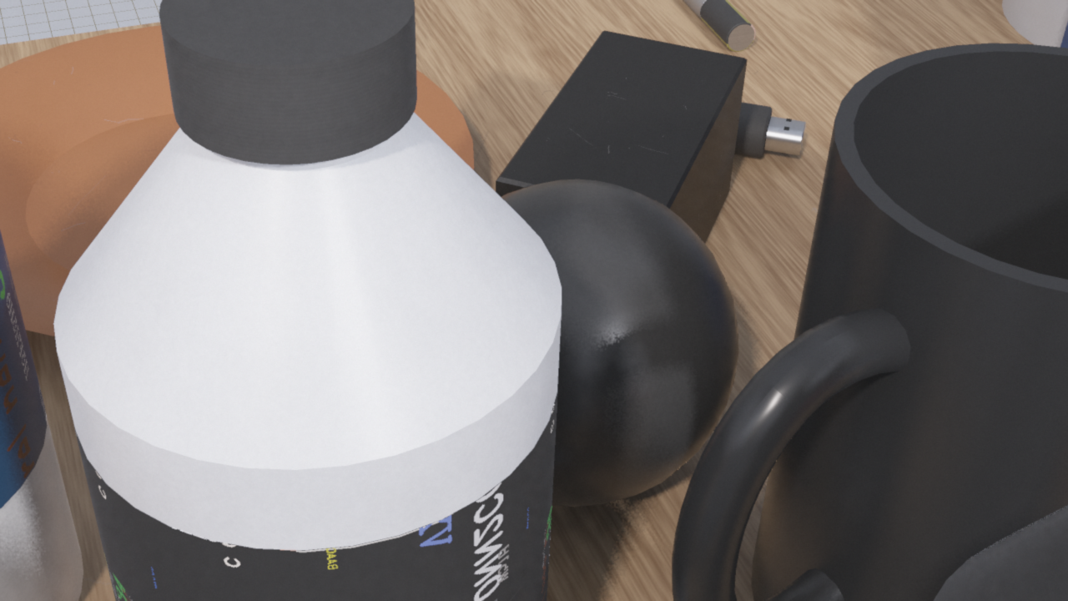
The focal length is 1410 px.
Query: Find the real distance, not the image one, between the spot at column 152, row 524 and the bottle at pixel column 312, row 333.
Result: 0.036 m or so.
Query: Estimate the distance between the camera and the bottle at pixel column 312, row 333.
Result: About 0.168 m from the camera.
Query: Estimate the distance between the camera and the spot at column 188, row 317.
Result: Roughly 0.169 m from the viewpoint.
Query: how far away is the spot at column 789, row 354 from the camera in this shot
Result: About 0.201 m from the camera.
